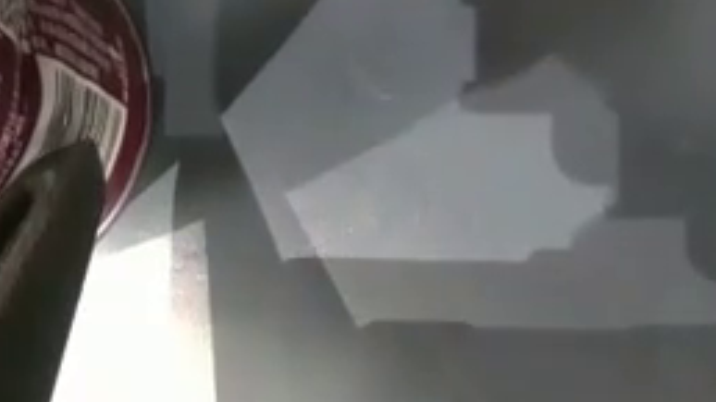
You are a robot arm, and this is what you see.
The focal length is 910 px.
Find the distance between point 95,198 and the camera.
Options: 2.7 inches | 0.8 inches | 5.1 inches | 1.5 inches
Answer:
5.1 inches
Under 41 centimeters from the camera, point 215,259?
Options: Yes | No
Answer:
Yes
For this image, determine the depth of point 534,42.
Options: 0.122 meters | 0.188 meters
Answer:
0.188 meters
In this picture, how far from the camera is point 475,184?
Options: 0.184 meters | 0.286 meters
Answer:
0.184 meters
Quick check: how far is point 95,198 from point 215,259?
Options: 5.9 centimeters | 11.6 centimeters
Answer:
5.9 centimeters
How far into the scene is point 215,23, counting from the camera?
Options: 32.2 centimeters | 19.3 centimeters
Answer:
19.3 centimeters
